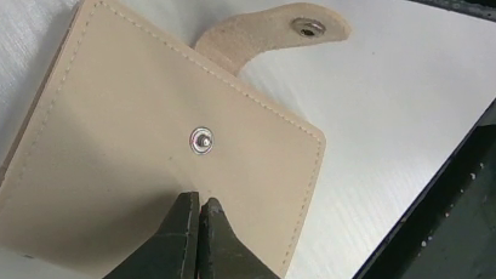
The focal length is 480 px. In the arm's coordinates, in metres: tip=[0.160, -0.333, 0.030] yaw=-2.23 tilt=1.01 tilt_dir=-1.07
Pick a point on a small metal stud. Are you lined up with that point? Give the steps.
Small metal stud: at (199, 141)
Where the gripper would land if lowered straight down: (169, 204)
Gap right in the picture: about 0.002 m
Gap up in the picture: about 0.022 m
Picture right, in the arm's axes = (cos(yaw), sin(yaw)) = (cos(-2.23), sin(-2.23)) = (-0.612, -0.790)
Picture up, in the arm's axes = (-sin(yaw), cos(yaw)) = (0.790, -0.612)
Move = gap right * picture right + gap up * picture up = 0.002 * (-0.612, -0.790) + 0.022 * (0.790, -0.612) = (0.016, -0.015) m
Goal = tip + move = (0.160, -0.333) + (0.016, -0.015) = (0.176, -0.348) m
Distance to move = sqrt(0.016^2 + (-0.015)^2) = 0.022 m
Lined up (within 0.02 m)? 0.022 >= 0.02, so no
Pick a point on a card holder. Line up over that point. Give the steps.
Card holder: at (127, 148)
Where the gripper would land if lowered straight down: (169, 204)
Gap right in the picture: about -0.023 m
Gap up in the picture: about 0.019 m
Picture right, in the arm's axes = (cos(yaw), sin(yaw)) = (cos(-2.23), sin(-2.23)) = (-0.612, -0.790)
Picture up, in the arm's axes = (-sin(yaw), cos(yaw)) = (0.790, -0.612)
Move = gap right * picture right + gap up * picture up = -0.023 * (-0.612, -0.790) + 0.019 * (0.790, -0.612) = (0.029, 0.007) m
Goal = tip + move = (0.160, -0.333) + (0.029, 0.007) = (0.189, -0.326) m
Distance to move = sqrt(0.029^2 + 0.007^2) = 0.030 m
Lined up before moving (within 0.02 m)? 0.030 >= 0.02, so no
